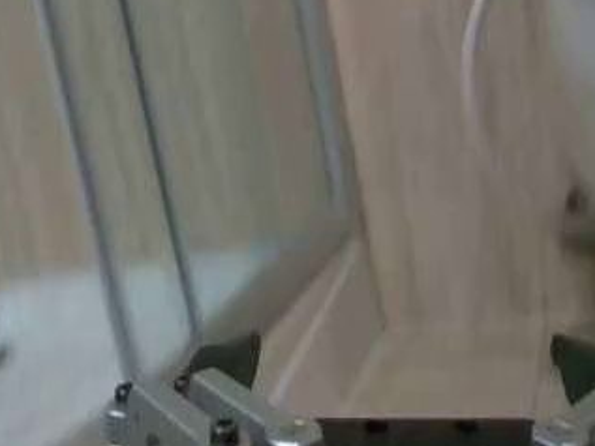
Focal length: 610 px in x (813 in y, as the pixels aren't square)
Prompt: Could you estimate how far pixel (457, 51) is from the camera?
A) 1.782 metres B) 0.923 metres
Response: B

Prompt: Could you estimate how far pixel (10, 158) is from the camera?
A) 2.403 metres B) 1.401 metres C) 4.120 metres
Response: B

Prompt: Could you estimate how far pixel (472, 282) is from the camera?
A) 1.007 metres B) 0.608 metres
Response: A

